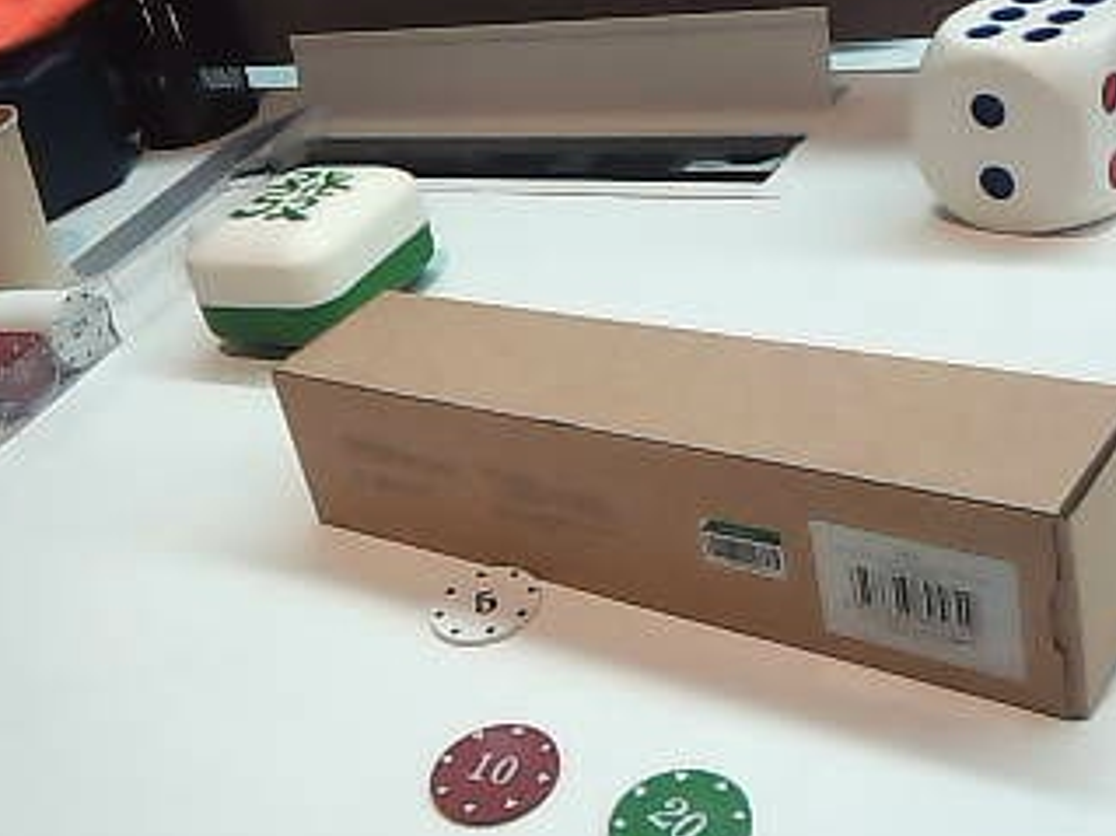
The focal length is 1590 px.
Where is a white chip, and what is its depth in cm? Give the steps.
Position in the image: (484, 603)
Edges: (435, 605), (540, 605)
Size in pixels = 540 − 435 = 105 px
Actual size ≈ 3.7 cm
Depth = focal length × actual size ÷ size in pixels = 1590 × 3.7 ÷ 105 = 56.0 cm
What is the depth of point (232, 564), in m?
0.60
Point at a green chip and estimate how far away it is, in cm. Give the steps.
Position in the image: (687, 820)
Edges: (610, 827), (750, 827)
Size in pixels = 750 − 610 = 140 px
Actual size ≈ 3.8 cm
Depth = focal length × actual size ÷ size in pixels = 1590 × 3.8 ÷ 140 = 43.2 cm
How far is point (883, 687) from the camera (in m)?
0.46
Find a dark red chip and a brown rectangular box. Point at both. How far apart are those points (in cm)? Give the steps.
Dark red chip: pixel (498, 771), depth ≈ 46.3 cm
Brown rectangular box: pixel (935, 522), depth ≈ 42.3 cm
Offset across the image ≈ 13.9 cm
Depth offset = 46.3 − 42.3 = 4.0 cm
Distance = √(offset across the image² + depth offset²) = √(13.9² + 4.0²) = 14.5 cm
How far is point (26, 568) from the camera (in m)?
0.63
